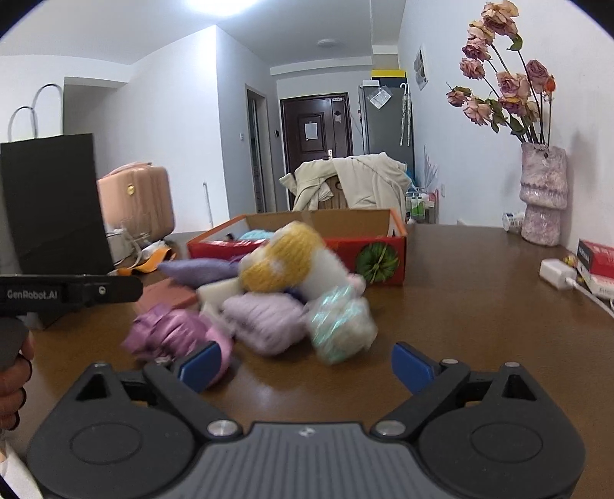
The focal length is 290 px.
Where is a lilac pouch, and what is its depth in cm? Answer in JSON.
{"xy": [197, 272], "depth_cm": 34.1}
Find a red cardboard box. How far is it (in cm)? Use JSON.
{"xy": [369, 240], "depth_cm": 36.3}
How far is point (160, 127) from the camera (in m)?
2.60
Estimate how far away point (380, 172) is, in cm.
112.3
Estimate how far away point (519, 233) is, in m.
0.58
